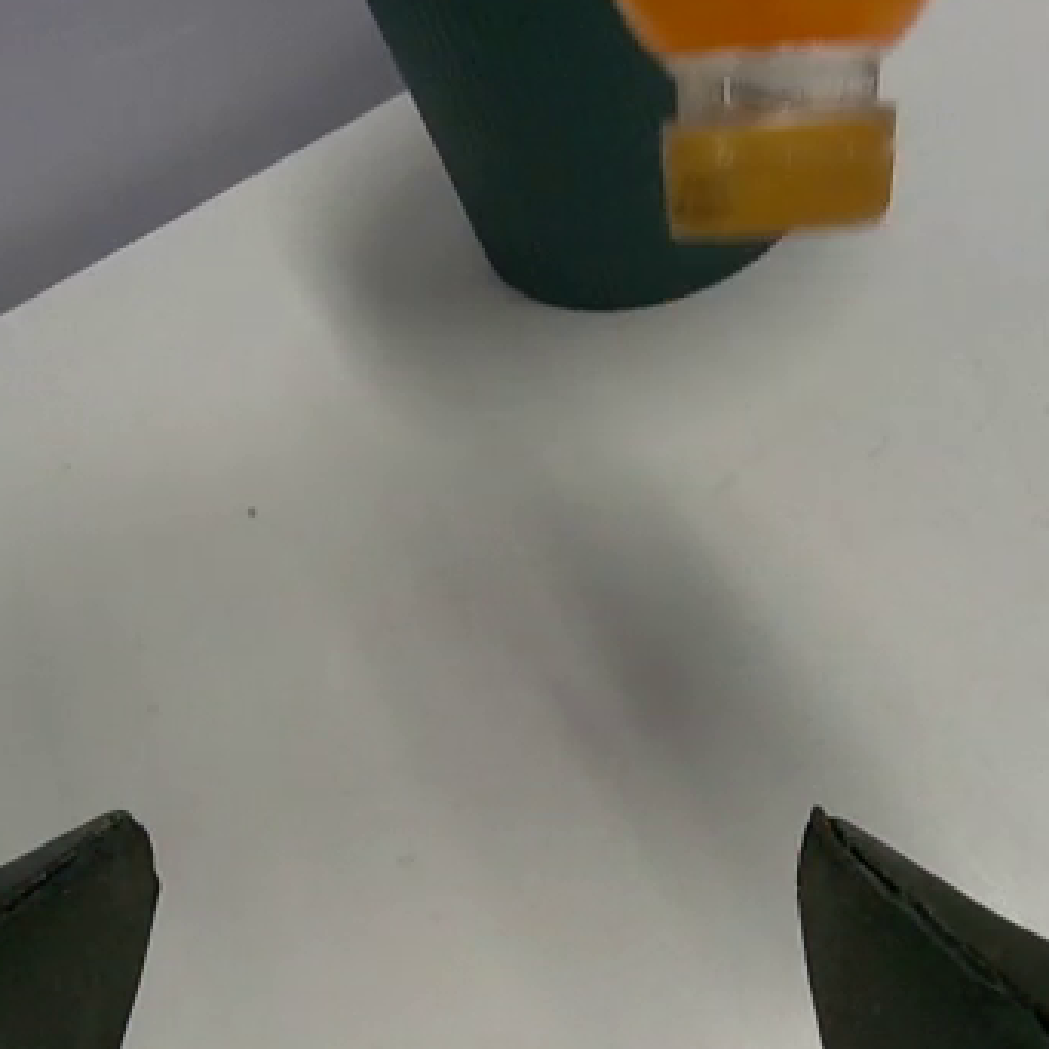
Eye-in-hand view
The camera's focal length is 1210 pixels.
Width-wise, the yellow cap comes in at 0.7 inches.
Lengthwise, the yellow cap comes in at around 1.6 inches.
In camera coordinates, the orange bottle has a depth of 7.9 inches.
